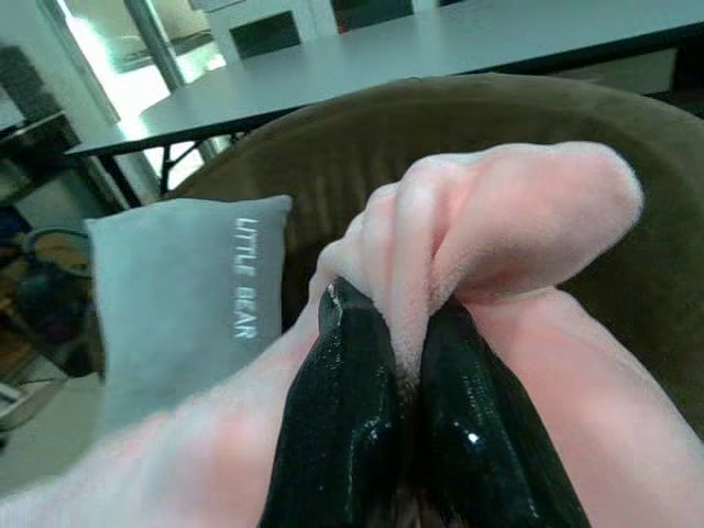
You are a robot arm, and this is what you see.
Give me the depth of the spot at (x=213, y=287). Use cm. 51.1
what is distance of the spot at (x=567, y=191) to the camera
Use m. 0.077
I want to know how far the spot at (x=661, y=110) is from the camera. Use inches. 18.2
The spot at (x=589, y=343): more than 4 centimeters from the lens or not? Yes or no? yes
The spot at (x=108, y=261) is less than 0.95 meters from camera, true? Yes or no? yes
